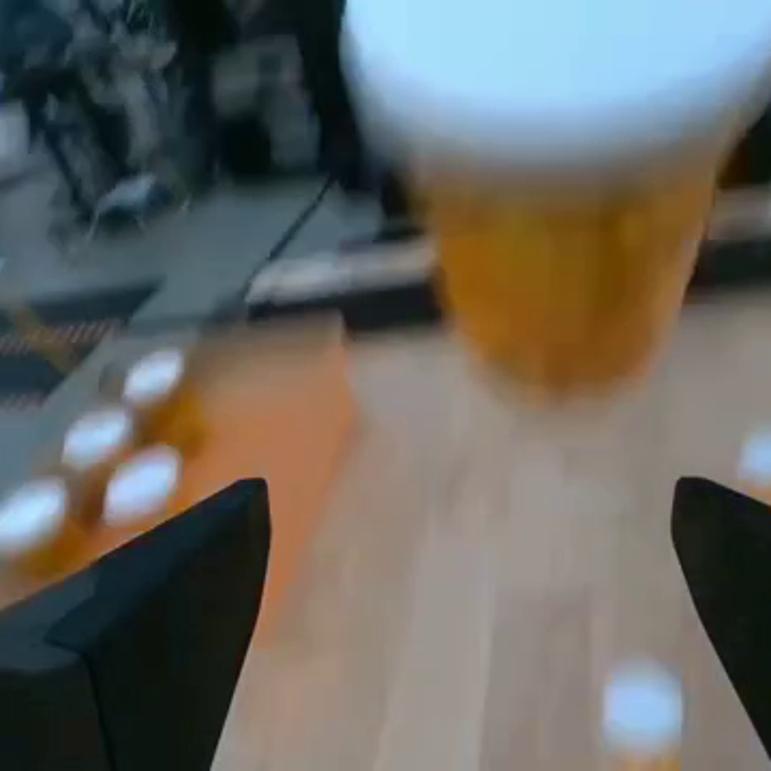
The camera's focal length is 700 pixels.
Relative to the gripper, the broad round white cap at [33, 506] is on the left.
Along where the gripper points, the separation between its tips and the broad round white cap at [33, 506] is 267 millimetres.
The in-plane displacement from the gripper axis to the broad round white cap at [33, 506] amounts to 238 millimetres left and 149 millimetres down.
